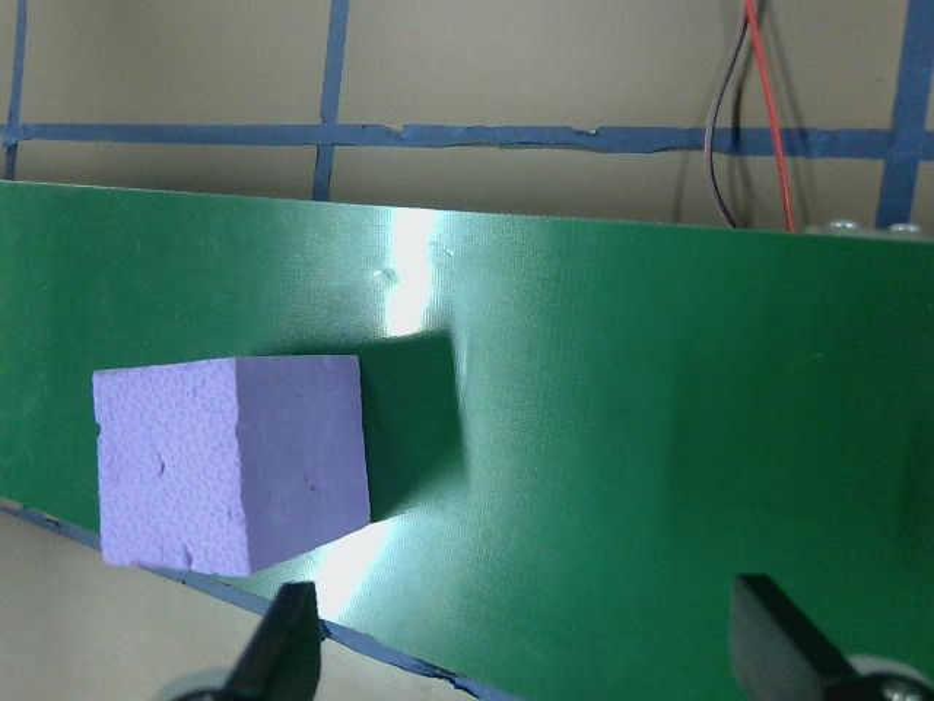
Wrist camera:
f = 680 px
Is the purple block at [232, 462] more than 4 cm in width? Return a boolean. True
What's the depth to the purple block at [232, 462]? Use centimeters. 18.0 cm.
